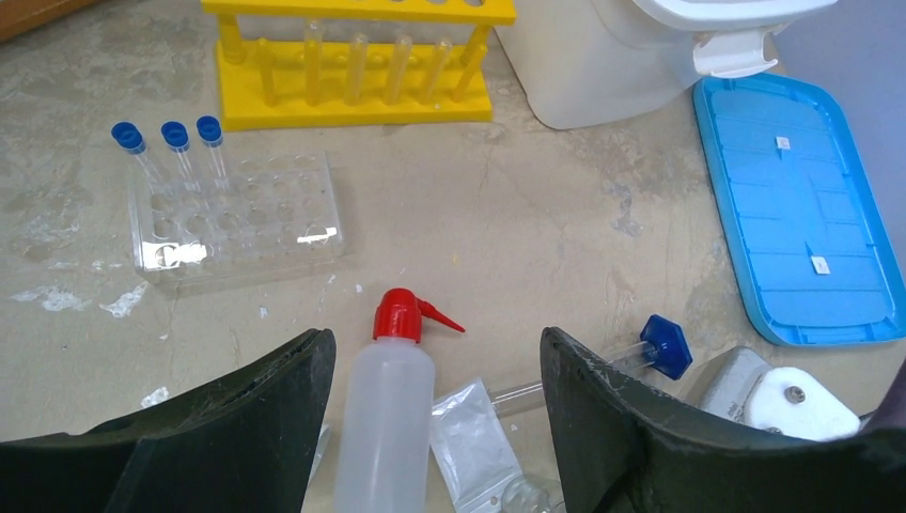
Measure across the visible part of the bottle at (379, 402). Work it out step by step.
Physical size ≈ 5.5 cm
Edge pixels: (347, 395), (429, 413)
Size in pixels = √((429 - 347)² + (413 - 395)²) = 84 px
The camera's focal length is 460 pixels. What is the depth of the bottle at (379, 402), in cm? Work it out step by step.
Distance = focal length × physical size / size in pixels = 460 × 5.5 / 84 = 30.1 cm
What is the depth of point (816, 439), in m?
0.15
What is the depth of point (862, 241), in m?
0.55
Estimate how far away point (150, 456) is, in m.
0.06
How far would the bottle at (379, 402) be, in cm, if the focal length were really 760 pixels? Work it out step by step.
Distance = focal length × physical size / size in pixels = 760 × 5.5 / 84 = 49.8 cm
